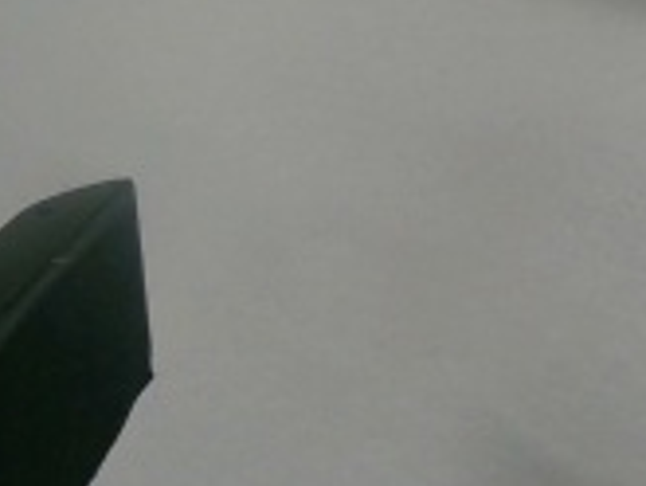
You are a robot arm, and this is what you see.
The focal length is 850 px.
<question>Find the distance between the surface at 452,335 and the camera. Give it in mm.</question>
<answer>around 157 millimeters</answer>
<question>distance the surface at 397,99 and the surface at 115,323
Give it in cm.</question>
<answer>around 11.7 centimeters</answer>
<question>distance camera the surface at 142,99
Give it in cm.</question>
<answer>around 20.1 centimeters</answer>
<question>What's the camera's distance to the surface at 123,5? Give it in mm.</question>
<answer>around 221 millimeters</answer>
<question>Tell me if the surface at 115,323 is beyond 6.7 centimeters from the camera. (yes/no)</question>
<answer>yes</answer>
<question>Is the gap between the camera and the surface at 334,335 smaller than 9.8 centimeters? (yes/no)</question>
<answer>no</answer>
